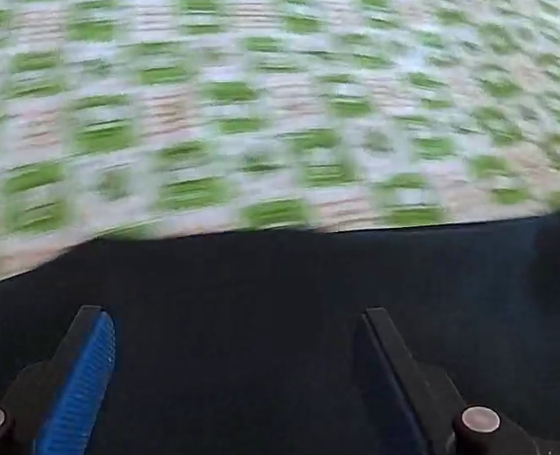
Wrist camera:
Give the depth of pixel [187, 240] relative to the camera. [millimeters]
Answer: Its depth is about 243 millimeters.
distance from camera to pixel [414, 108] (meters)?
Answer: Pixel [414, 108] sits about 0.375 meters away.
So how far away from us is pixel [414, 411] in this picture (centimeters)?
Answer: Somewhere near 8.3 centimeters.
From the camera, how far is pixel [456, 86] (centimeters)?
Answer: About 41.5 centimeters from the camera.
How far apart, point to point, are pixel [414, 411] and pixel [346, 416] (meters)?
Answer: Roughly 0.139 meters.
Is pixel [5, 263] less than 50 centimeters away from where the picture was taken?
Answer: Yes
